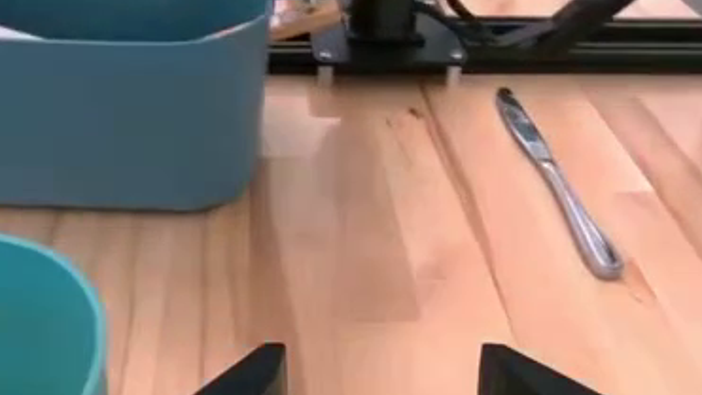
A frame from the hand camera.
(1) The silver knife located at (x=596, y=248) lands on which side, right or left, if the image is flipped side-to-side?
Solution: left
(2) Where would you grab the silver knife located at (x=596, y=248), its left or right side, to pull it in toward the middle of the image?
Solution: left
